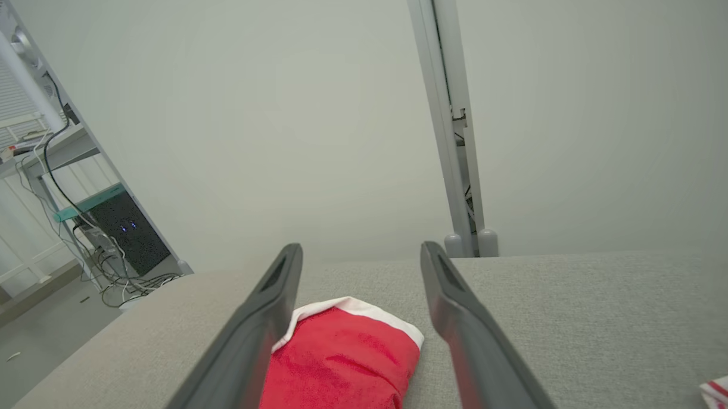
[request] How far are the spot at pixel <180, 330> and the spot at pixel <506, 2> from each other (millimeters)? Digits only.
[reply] 700
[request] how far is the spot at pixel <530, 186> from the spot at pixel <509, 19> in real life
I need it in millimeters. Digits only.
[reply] 294
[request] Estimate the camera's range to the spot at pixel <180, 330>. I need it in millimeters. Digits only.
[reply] 420
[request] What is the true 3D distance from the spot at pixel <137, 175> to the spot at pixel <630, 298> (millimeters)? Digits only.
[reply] 1122
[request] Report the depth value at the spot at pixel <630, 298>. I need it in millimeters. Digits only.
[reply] 268
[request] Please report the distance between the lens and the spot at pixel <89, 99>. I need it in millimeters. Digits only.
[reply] 759
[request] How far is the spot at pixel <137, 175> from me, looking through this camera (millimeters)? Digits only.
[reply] 860
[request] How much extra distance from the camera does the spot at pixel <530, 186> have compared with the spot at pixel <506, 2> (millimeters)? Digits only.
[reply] 121
